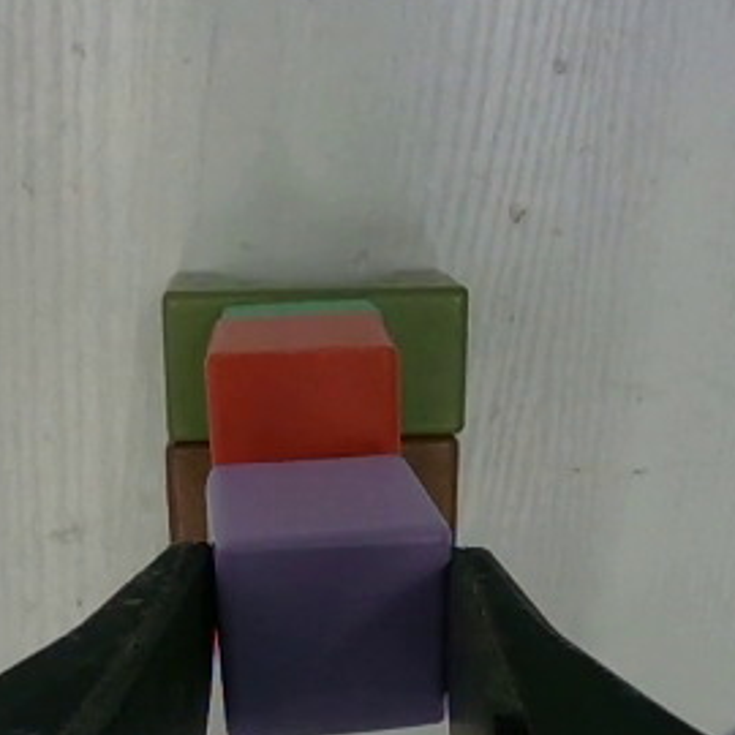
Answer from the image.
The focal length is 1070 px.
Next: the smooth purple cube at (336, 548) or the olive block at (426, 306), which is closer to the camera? The smooth purple cube
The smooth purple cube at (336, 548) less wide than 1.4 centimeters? No
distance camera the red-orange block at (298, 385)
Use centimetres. Approx. 16.3 centimeters
